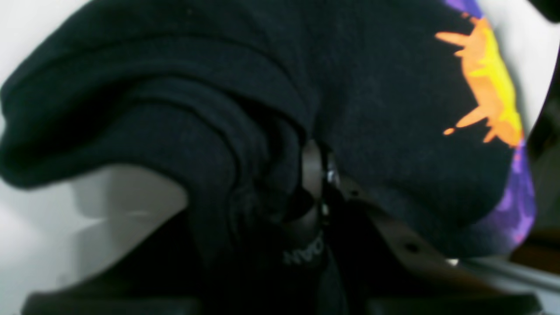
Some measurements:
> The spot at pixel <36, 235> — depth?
around 8.3 cm
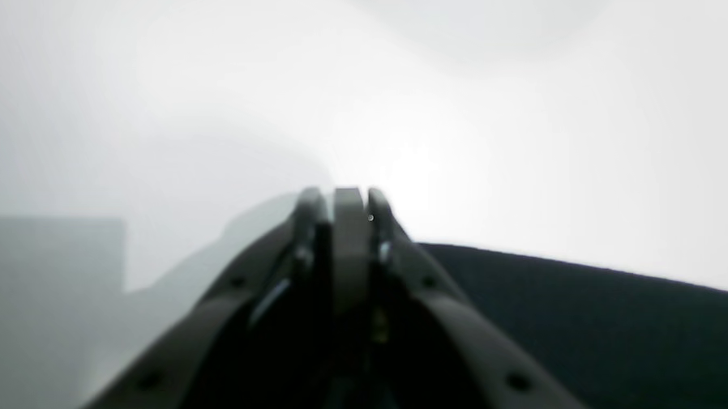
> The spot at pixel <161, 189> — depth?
around 11.3 cm
